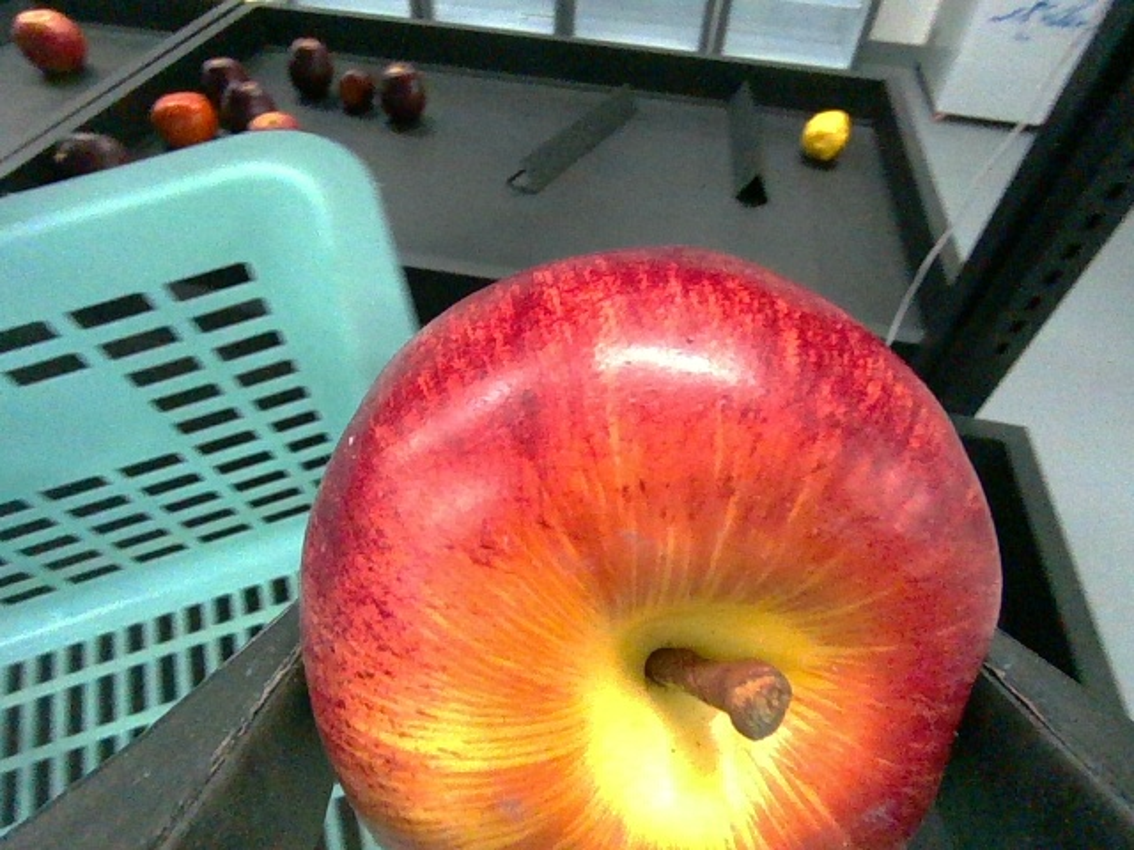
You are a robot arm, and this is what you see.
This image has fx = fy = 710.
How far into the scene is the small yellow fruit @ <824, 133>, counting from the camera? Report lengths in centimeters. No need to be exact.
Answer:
109 cm.
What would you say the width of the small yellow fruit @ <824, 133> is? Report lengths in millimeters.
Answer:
74 mm.
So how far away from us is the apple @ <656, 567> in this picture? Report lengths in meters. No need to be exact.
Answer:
0.06 m.
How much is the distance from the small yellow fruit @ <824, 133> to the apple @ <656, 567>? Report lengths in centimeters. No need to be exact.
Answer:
119 cm.
